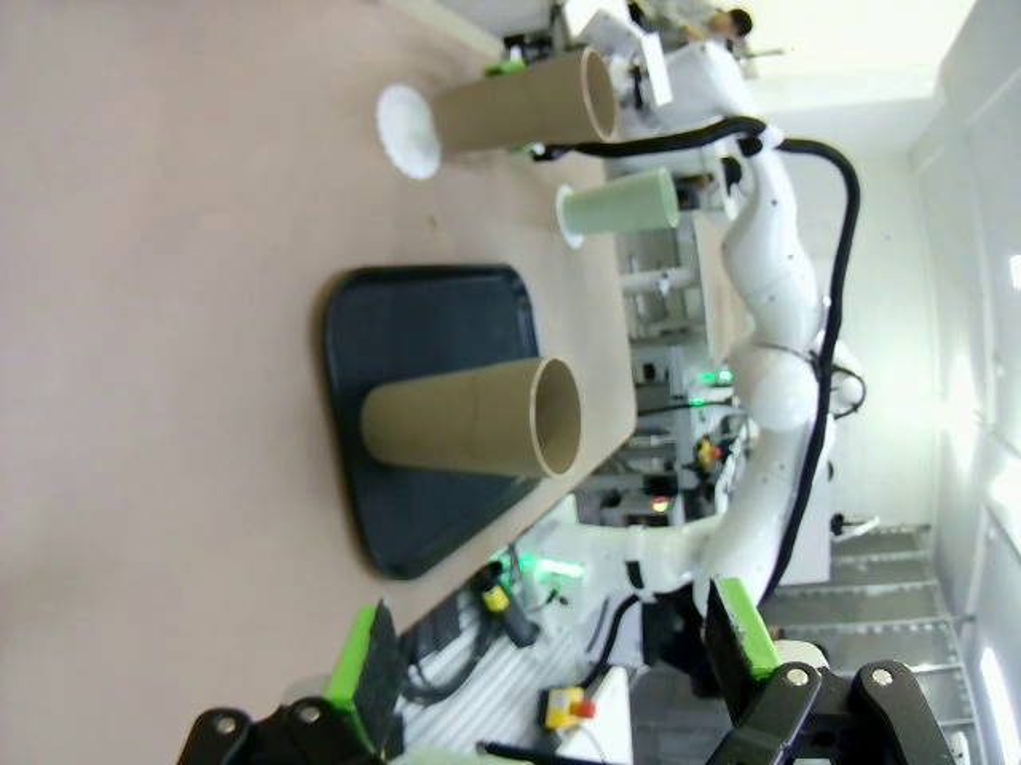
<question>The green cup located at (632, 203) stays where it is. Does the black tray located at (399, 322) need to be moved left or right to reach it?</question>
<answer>Right</answer>
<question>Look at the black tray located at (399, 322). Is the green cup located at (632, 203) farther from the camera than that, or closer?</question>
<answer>Farther</answer>
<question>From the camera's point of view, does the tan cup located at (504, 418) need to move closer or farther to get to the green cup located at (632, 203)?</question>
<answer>Farther</answer>
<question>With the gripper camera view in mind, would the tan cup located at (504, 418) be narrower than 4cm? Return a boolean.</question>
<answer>False</answer>
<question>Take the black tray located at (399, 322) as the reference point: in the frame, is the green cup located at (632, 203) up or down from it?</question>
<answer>Up</answer>
